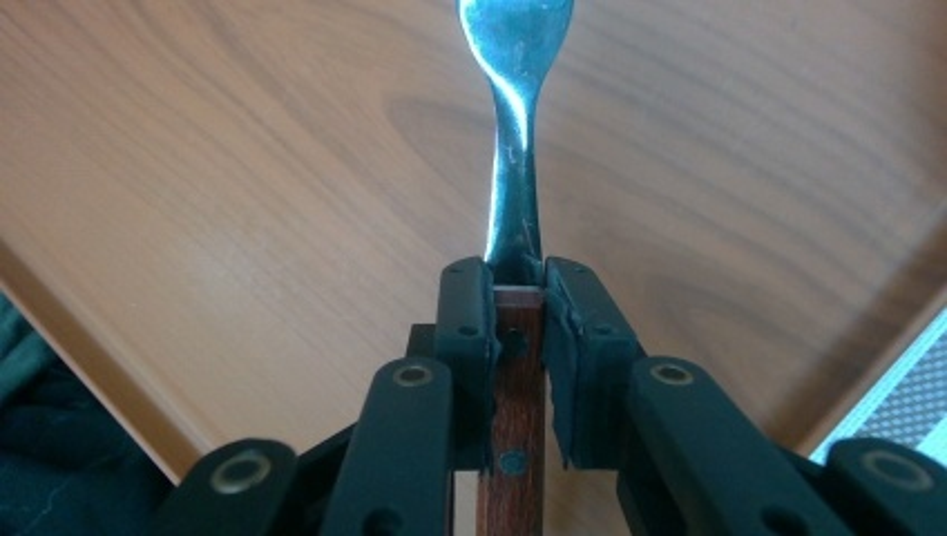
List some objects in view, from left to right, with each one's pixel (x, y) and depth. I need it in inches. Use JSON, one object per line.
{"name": "dark teal fabric", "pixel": [68, 467], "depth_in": 9.7}
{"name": "gray mesh object", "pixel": [907, 407], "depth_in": 4.8}

